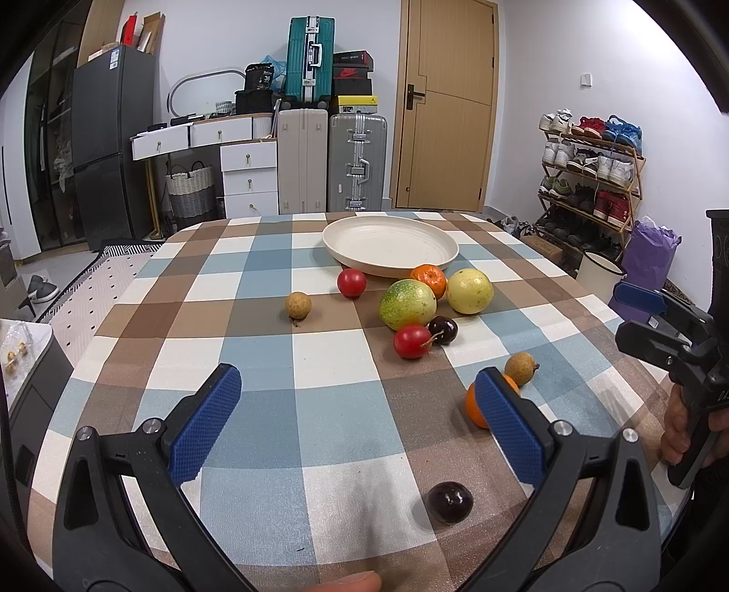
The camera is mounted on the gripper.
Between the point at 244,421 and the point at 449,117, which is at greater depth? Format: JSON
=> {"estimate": "point at 449,117"}
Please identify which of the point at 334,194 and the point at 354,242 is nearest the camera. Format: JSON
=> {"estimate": "point at 354,242"}
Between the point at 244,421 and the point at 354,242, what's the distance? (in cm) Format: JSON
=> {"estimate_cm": 31.4}
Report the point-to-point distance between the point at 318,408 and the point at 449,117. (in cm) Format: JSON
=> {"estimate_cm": 242.0}
